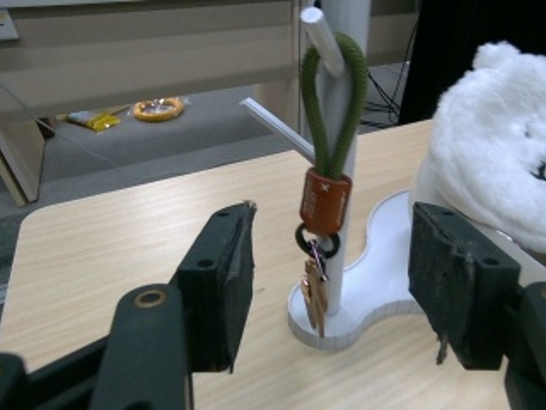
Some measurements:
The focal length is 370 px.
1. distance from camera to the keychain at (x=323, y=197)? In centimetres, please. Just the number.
17
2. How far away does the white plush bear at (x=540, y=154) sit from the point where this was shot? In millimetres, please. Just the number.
224
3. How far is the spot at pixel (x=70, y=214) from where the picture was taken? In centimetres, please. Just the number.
39
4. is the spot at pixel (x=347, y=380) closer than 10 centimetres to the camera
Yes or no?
No
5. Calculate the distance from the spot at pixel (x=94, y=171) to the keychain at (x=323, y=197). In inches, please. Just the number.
67
